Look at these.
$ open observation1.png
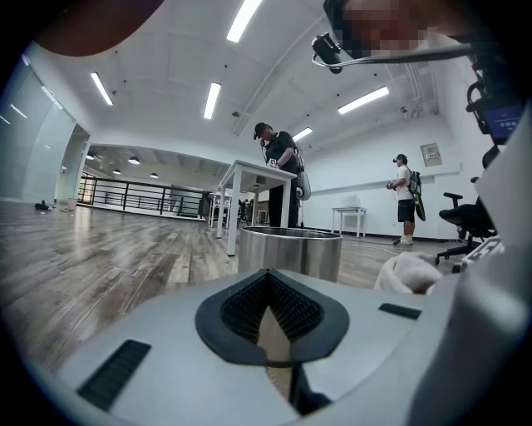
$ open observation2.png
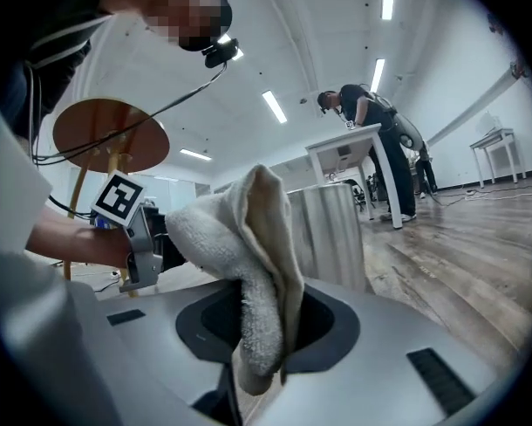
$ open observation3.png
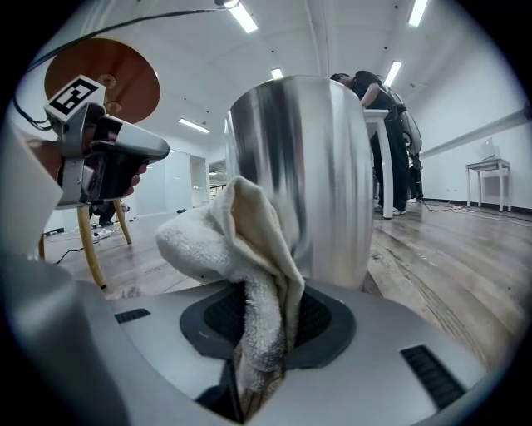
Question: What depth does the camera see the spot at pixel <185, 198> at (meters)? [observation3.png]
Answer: 4.60 m

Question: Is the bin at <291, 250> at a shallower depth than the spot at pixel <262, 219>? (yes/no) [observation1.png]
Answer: yes

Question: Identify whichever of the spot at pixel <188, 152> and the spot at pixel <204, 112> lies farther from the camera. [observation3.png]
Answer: the spot at pixel <188, 152>

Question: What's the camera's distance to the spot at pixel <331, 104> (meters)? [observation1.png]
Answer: 2.53 m

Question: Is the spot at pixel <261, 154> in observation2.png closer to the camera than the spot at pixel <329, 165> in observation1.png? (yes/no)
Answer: no

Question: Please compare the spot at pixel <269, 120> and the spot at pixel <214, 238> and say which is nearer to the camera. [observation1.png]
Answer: the spot at pixel <214, 238>

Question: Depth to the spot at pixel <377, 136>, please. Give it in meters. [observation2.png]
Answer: 0.69 m

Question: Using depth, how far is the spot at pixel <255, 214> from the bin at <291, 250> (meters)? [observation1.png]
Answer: 1.65 m

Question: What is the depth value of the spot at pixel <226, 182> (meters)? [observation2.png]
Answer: 5.82 m

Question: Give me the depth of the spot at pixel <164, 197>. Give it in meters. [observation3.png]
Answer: 3.71 m

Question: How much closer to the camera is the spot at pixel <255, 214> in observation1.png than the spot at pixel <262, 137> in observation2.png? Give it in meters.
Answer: 2.96 m

